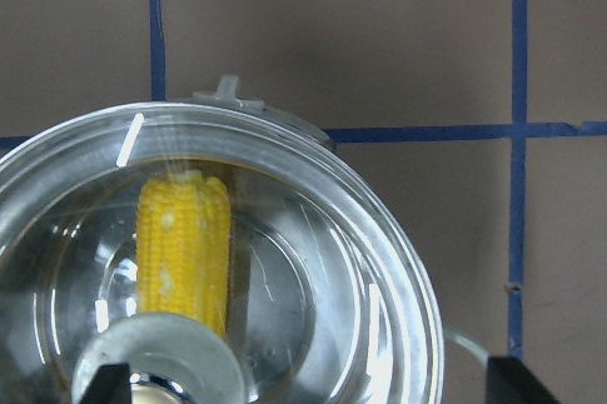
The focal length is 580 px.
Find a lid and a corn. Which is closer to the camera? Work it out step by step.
Lid: pixel (322, 307), depth ≈ 36.5 cm
Corn: pixel (182, 209), depth ≈ 30.5 cm
Depths: 30.5 < 36.5
Closer: corn
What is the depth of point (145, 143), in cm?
27.8
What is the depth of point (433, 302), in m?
0.267
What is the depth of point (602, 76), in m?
0.380
